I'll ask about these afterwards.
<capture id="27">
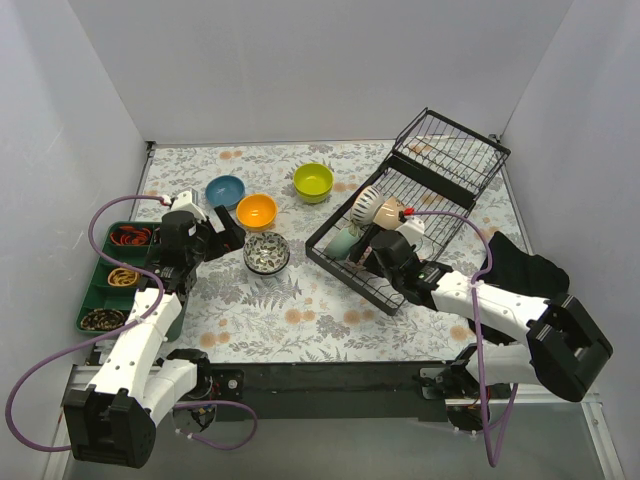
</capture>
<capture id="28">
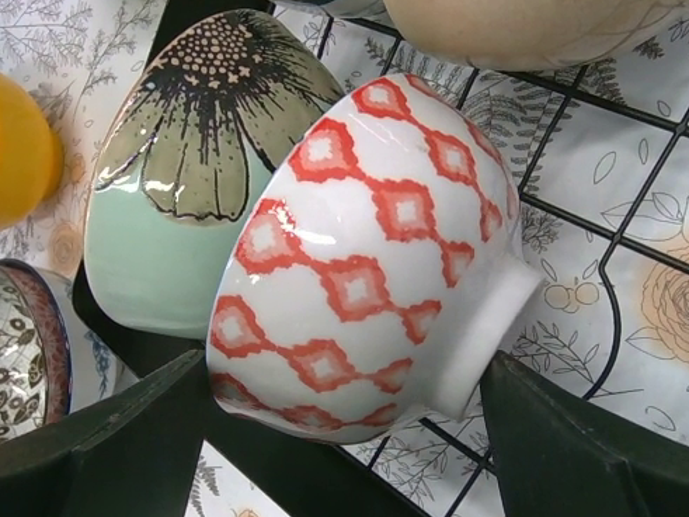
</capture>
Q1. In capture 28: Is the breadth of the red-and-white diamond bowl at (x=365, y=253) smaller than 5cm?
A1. No

